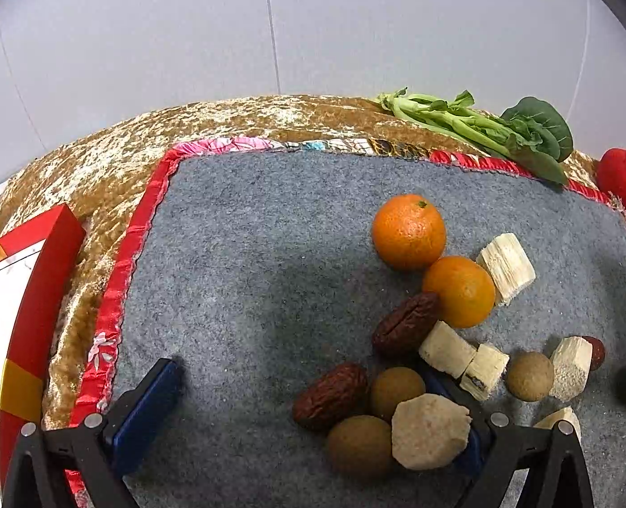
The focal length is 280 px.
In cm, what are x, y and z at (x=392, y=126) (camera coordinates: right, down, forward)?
(6.4, -10.2, 19.8)

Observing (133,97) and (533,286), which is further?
(133,97)

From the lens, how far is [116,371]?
8.4 centimetres

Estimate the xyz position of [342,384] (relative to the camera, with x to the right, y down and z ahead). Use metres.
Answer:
(0.010, 0.041, 0.081)

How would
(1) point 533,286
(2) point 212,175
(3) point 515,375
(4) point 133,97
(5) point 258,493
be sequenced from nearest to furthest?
(5) point 258,493
(3) point 515,375
(1) point 533,286
(2) point 212,175
(4) point 133,97

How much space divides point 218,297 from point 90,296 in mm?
75

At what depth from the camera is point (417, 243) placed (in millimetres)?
106

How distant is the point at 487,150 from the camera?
0.184 metres

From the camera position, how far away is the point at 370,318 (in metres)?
0.106

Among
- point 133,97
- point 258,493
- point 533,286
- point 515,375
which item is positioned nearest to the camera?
point 258,493

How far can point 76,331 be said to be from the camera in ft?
0.309

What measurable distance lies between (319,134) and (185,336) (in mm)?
157

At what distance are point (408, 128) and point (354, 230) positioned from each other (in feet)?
0.406

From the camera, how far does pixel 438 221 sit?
10.8 cm

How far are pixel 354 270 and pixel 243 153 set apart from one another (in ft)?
0.338

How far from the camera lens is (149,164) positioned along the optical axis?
7.02 inches

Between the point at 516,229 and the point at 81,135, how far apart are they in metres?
0.477

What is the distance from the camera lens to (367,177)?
15.2cm

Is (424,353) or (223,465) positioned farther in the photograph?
(424,353)

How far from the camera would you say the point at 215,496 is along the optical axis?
61 millimetres

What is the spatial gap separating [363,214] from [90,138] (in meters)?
0.327

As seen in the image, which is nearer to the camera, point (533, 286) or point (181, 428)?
point (181, 428)

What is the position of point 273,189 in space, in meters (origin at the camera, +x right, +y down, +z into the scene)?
(-0.021, -0.034, 0.144)
